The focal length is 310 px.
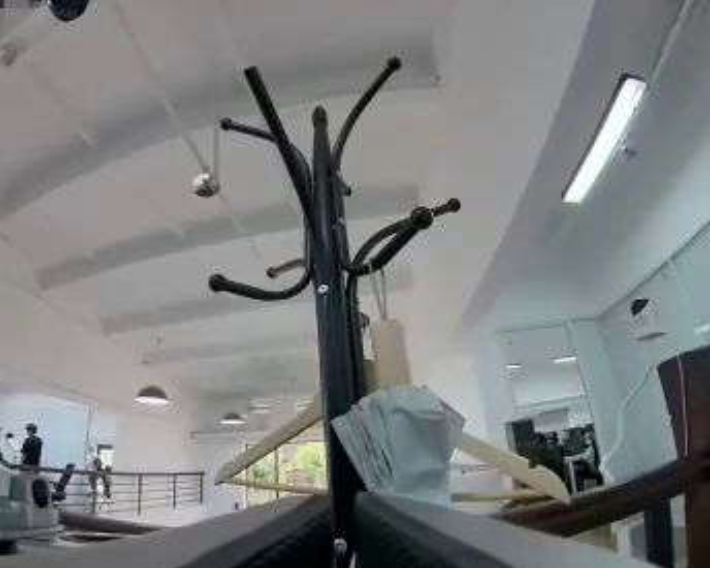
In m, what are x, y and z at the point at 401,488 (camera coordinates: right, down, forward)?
(0.032, 0.129, 0.170)

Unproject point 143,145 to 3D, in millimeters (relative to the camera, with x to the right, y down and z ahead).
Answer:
(-1734, -1233, 2272)

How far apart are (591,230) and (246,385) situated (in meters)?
5.48

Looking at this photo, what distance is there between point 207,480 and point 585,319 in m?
6.37

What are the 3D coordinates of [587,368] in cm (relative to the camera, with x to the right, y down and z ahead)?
(269.7, 86.6, 306.2)

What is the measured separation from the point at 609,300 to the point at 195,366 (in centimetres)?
609.4

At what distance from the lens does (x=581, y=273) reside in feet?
10.47

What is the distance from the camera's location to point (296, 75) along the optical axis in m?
2.14

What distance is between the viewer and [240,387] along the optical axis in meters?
5.14

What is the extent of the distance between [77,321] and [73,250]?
184.0 centimetres

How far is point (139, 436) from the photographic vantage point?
460.0 cm

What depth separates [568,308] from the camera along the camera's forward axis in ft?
10.71

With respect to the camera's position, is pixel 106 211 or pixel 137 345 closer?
pixel 106 211

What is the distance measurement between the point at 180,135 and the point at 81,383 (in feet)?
14.68

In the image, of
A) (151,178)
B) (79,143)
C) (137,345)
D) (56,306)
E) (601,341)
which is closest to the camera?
(79,143)

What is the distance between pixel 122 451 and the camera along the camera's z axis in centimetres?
433.5

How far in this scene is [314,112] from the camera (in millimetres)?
552

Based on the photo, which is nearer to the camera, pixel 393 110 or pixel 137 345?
pixel 393 110

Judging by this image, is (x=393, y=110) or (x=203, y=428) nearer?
(x=393, y=110)

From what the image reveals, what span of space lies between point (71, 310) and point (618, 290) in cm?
732.6

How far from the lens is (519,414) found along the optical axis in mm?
2740

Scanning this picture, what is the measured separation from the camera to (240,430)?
4.85 meters

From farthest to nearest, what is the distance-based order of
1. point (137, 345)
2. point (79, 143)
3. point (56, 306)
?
point (137, 345) > point (56, 306) > point (79, 143)
